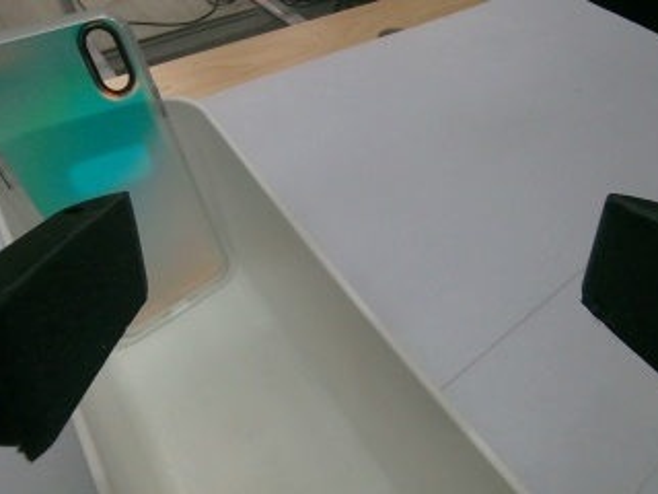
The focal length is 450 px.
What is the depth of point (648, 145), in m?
0.384
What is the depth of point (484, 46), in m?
0.469
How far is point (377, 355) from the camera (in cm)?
16.3
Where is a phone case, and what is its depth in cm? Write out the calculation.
Pixel: (72, 132)
Endpoints: (20, 32), (186, 303)
Apparent size = √((186 - 20)² + (303 - 32)²) = 318 px
Actual size ≈ 14.8 cm
Distance from the camera = focal length · actual size / apparent size = 450 · 14.8 / 318 = 20.9 cm
